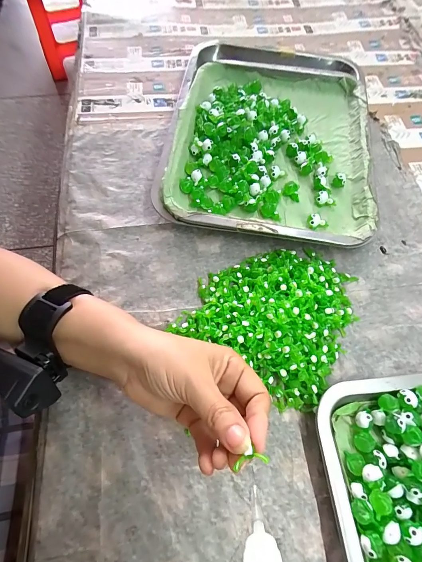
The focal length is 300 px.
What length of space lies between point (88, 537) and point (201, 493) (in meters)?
0.089

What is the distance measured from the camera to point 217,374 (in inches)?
8.27

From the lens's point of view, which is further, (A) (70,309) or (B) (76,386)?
(B) (76,386)

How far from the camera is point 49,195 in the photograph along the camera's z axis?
1245mm

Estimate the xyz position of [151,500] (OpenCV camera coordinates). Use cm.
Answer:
(-4.8, 17.6, 23.8)

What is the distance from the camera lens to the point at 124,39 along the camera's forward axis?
1.653 feet

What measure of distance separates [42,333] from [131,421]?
107 millimetres

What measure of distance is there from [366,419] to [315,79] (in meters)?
0.462

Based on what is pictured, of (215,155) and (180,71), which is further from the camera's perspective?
(180,71)

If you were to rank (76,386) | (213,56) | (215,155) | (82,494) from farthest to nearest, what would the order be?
(213,56) → (215,155) → (76,386) → (82,494)

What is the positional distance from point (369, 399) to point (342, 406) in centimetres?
2.5

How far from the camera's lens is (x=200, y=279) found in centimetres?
32.2

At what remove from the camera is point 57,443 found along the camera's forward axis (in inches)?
9.95

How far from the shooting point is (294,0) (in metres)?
0.568

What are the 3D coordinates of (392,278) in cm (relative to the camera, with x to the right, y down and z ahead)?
(20.3, -0.2, 33.3)

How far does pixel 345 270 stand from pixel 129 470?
0.292 metres

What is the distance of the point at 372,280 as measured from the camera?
12.97 inches

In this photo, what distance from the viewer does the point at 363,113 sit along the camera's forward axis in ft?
1.310

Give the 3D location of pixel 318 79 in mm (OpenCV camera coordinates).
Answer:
(161, -301, 445)

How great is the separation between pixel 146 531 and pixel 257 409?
0.467 feet

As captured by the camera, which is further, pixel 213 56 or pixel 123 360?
pixel 213 56

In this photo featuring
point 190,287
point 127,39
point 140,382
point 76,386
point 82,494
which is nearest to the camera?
point 140,382

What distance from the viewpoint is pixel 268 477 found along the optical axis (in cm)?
24.9
